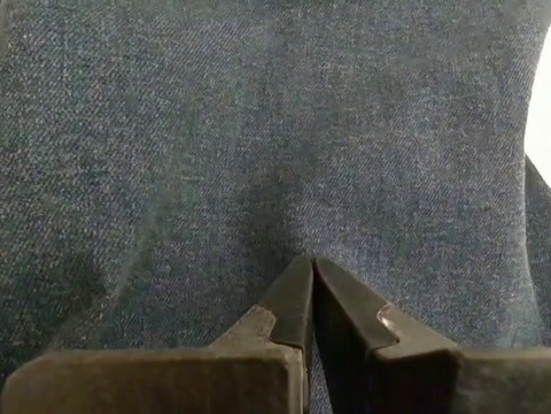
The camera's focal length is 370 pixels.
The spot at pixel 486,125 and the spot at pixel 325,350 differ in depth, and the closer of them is the spot at pixel 325,350.
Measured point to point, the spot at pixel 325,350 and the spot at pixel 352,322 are 2.4 centimeters apart.
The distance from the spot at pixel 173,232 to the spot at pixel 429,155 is 8.9 centimeters.
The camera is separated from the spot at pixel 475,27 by 14.8 centimeters.
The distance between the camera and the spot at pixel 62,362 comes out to 3.5 centimeters.
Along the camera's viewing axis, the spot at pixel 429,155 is 12.9 centimeters out.
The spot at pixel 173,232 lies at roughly 10.2 centimeters from the camera.
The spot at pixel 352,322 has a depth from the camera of 6.7 centimeters.
